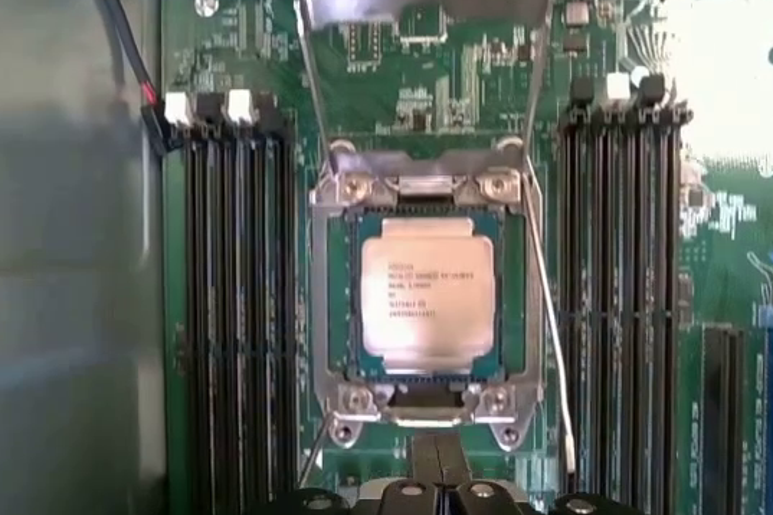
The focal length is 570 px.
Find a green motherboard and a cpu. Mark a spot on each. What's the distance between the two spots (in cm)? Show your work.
Green motherboard: at (493, 101), depth: about 18.7 cm
Cpu: at (423, 294), depth: about 18.3 cm
Difference across the image: about 6.8 cm
Depth difference = 18.7 - 18.3 = 0.4 cm
Straight-line distance = sqrt(difference across the image^2 + depth difference^2) = sqrt(6.8^2 + 0.4^2) = 6.8 cm
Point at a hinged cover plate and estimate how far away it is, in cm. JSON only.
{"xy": [421, 0], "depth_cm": 13.1}
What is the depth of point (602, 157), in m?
0.181
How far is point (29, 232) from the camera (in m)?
0.136
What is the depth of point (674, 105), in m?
0.168
